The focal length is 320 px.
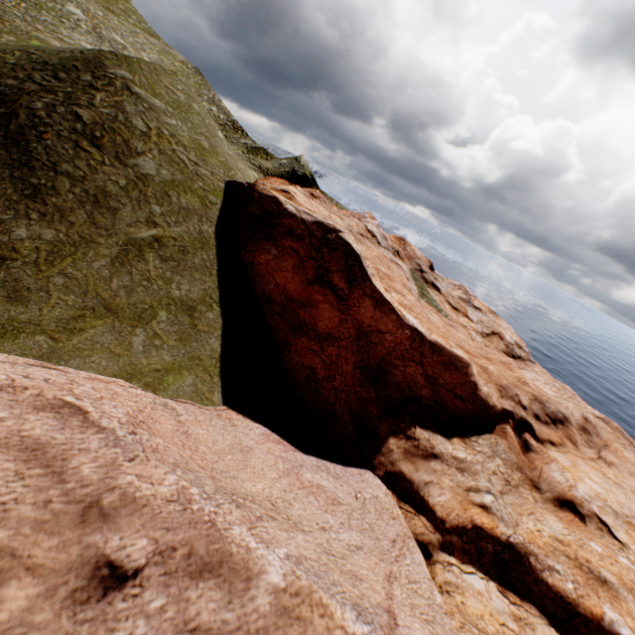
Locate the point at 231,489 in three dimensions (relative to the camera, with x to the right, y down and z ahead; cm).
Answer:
(-319, 640, 1181)

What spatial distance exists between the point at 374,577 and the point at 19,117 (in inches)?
1038

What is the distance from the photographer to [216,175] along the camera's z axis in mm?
22375

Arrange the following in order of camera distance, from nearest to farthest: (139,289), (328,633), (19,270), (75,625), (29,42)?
(75,625)
(328,633)
(19,270)
(139,289)
(29,42)

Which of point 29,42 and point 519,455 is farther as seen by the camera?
point 29,42

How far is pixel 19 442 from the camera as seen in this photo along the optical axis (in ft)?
30.4

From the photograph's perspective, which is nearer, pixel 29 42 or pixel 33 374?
pixel 33 374

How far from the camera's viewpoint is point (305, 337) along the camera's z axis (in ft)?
68.0

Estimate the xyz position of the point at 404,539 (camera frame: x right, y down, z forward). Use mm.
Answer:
(4031, 10296, 14742)

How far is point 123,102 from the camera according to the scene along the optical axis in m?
18.9

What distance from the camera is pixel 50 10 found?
35062mm

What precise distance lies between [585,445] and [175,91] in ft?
138

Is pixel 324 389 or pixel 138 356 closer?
pixel 138 356

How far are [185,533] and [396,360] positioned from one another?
1487 cm

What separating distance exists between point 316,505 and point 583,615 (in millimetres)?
13465

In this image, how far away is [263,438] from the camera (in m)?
15.9

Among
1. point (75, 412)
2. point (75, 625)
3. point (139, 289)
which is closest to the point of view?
point (75, 625)

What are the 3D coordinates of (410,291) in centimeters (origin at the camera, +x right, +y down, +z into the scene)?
(841, -238, 2878)

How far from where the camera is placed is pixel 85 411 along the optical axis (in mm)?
10945

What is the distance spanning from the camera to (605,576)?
636 inches

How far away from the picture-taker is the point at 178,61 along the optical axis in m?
51.1

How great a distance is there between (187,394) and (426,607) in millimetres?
13048

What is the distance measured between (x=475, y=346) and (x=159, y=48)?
62035 mm
